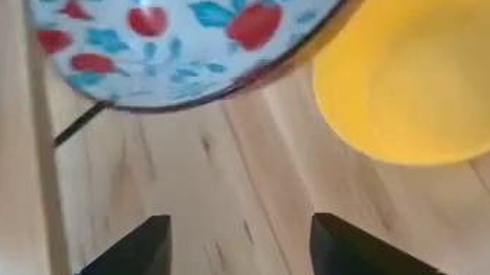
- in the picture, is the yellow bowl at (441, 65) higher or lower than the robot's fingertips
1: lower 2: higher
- 2
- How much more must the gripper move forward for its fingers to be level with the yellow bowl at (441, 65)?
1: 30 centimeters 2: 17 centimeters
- 2
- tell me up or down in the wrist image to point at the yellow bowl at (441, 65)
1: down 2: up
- 2
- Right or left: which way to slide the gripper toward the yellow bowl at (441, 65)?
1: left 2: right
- 2
